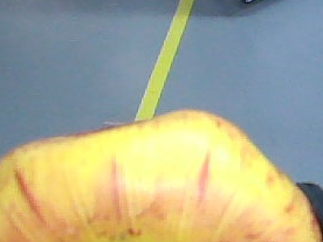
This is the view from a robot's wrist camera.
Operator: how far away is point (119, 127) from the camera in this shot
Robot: It's about 0.10 m away.
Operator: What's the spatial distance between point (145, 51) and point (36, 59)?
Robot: They're about 0.40 m apart.
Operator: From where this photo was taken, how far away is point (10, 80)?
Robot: About 2.01 m.
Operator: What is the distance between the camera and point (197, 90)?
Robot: Looks like 1.82 m.
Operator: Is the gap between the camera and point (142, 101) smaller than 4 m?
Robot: Yes.
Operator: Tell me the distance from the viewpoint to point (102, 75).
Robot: It's roughly 1.94 m from the lens.
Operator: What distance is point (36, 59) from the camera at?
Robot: 2.06 m or so.
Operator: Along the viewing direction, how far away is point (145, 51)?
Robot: The depth is 1.99 m.
